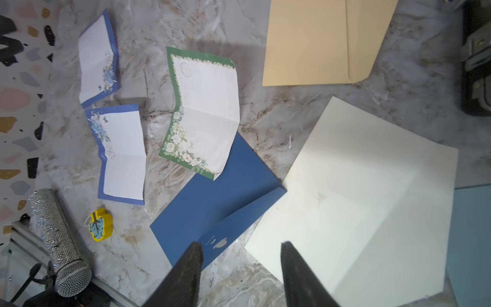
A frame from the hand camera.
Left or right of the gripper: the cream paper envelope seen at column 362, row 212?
right
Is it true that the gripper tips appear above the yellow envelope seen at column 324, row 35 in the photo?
no
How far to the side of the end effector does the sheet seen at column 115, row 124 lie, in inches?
left by 9.1 in
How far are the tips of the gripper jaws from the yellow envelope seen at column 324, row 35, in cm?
24.4 cm
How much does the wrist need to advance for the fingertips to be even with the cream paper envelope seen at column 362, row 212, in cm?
8.3 cm
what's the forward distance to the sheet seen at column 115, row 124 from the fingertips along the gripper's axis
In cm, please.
23.5 cm
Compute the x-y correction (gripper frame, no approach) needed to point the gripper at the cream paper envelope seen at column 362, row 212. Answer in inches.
right by 5.3 in / down by 2.2 in
